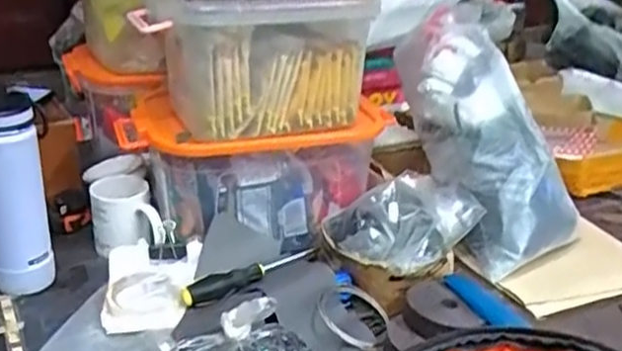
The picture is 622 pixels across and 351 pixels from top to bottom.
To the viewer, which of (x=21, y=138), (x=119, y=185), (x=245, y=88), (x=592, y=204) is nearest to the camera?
(x=21, y=138)

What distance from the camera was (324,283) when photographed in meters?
0.858

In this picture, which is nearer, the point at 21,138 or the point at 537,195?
the point at 21,138

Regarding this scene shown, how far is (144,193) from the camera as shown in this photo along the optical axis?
36.56 inches

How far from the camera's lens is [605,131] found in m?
1.261

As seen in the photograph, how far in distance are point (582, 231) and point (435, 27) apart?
354 millimetres

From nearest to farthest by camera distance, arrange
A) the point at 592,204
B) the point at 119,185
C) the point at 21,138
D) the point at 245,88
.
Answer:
1. the point at 21,138
2. the point at 245,88
3. the point at 119,185
4. the point at 592,204

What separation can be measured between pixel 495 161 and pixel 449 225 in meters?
0.108

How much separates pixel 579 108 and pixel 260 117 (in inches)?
29.99

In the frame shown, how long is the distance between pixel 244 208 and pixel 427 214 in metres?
0.248

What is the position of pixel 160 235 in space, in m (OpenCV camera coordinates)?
(-0.196, 0.078, 0.878)

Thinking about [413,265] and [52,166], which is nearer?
[413,265]

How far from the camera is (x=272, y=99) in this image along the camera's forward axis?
0.854 meters

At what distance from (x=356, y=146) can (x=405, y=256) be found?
8.15 inches

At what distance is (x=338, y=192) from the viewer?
3.165ft

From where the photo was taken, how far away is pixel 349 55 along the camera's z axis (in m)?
0.869

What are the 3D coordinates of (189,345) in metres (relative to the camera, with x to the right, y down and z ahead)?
(-0.132, 0.184, 0.725)

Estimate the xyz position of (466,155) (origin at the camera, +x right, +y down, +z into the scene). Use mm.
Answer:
(212, -27, 940)

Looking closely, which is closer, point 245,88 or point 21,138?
point 21,138

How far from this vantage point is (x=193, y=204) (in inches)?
35.71

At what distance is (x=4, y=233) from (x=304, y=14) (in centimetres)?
46.4

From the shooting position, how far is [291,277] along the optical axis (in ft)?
2.834

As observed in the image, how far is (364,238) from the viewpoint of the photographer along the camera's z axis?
84.5 centimetres
